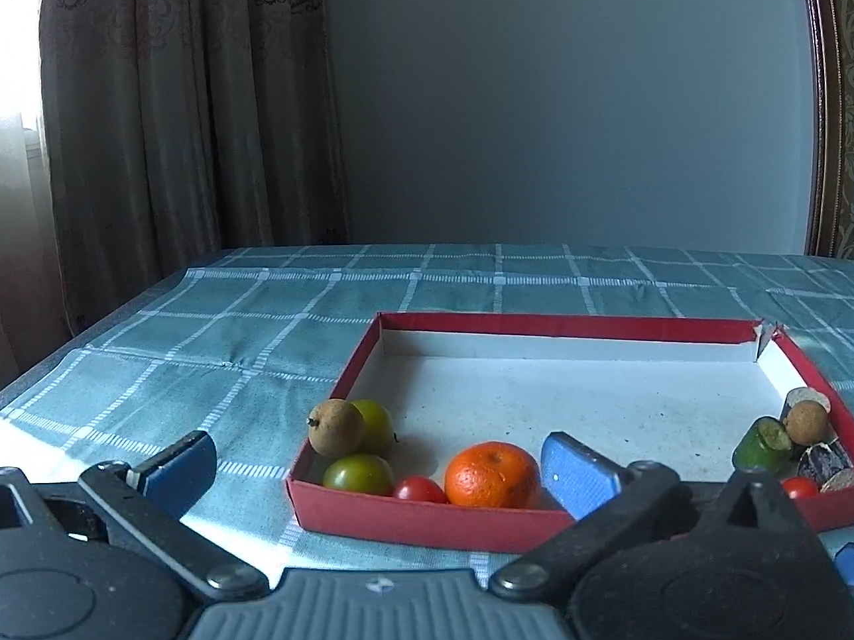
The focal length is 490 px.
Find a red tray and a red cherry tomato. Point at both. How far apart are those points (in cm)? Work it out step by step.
Red tray: pixel (525, 326), depth ~ 35.7 cm
Red cherry tomato: pixel (420, 489), depth ~ 20.8 cm
Offset across the image ~ 11.3 cm
Depth offset = 35.7 - 20.8 = 14.9 cm
Total distance = sqrt(offset across the image**2 + depth offset**2) = sqrt(11.3**2 + 14.9**2) = 18.7 cm
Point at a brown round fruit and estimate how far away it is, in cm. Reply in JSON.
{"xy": [334, 428], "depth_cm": 22.3}
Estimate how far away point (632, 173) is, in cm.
105.4
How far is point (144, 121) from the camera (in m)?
0.78
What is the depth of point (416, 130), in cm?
124.3
